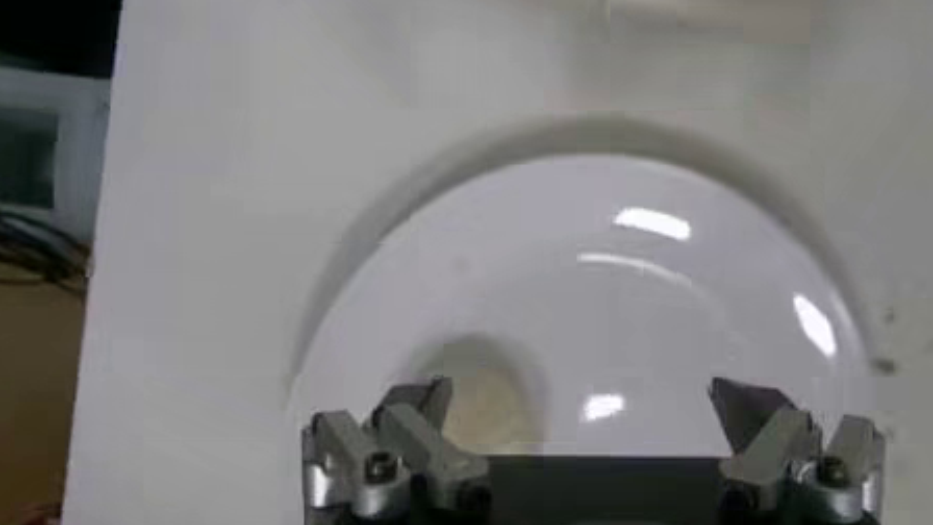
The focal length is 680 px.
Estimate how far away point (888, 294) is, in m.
0.385
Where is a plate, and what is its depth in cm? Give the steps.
Pixel: (586, 282)
Edge pixels: (334, 305), (844, 305)
Apparent size = 844 - 334 = 510 px
Actual size: about 27.2 cm
Depth = focal length * actual size / apparent size = 680 * 27.2 / 510 = 36.3 cm
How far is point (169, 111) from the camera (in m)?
0.356
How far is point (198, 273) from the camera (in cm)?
35.4
